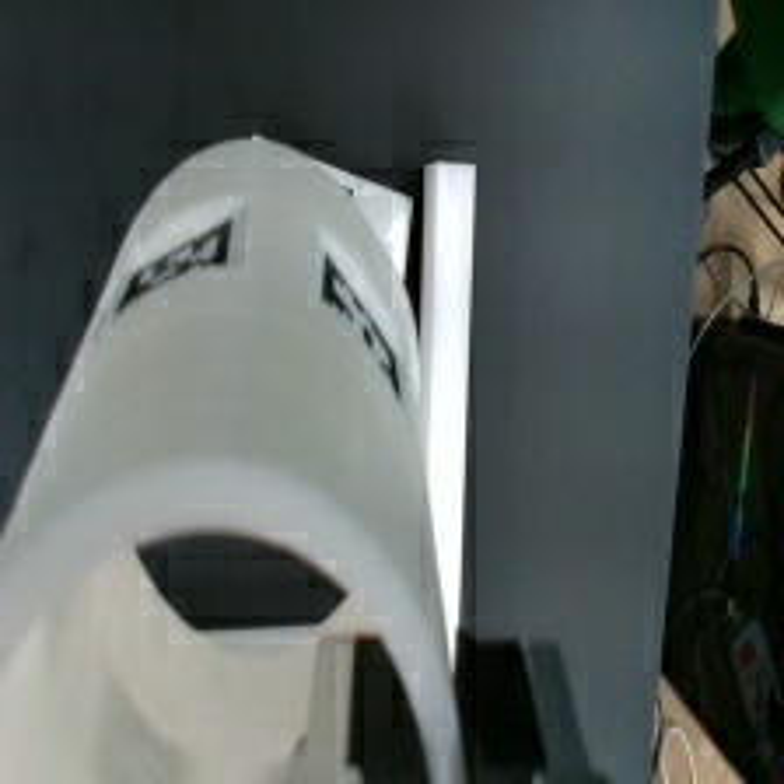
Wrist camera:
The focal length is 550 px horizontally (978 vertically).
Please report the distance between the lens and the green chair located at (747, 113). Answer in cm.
78.6 centimeters
